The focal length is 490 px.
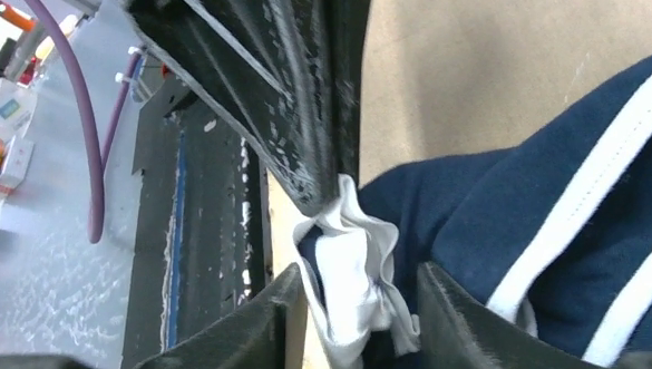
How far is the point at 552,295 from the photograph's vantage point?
117 mm

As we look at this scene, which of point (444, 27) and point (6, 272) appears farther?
point (6, 272)

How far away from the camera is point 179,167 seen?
31.5 cm

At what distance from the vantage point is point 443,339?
0.09 meters

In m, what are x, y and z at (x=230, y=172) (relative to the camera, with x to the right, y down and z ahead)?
(-0.053, -0.006, 0.276)

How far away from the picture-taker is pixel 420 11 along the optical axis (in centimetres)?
21.1

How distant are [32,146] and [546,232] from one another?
709 millimetres

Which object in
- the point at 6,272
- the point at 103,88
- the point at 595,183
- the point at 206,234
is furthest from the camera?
the point at 6,272

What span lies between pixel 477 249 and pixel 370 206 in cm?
4.3

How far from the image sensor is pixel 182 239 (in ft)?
0.94

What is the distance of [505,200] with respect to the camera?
12.2 centimetres

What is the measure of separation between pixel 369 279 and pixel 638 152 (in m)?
0.07

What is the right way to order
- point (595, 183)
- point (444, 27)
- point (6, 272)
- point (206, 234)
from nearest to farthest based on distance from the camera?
point (595, 183) → point (444, 27) → point (206, 234) → point (6, 272)

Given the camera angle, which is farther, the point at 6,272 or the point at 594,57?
the point at 6,272

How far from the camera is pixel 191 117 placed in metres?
0.34

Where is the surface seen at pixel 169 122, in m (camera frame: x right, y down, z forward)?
(-0.108, -0.043, 0.353)

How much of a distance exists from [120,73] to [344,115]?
1.247 ft

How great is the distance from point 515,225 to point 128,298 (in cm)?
25.6

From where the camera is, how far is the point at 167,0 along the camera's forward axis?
0.15 meters

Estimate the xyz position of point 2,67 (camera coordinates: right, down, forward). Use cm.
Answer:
(-93.6, -33.7, 151.2)

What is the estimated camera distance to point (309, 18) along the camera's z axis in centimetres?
12.0

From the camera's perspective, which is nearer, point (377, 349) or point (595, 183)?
point (595, 183)

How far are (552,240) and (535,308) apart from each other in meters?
0.02
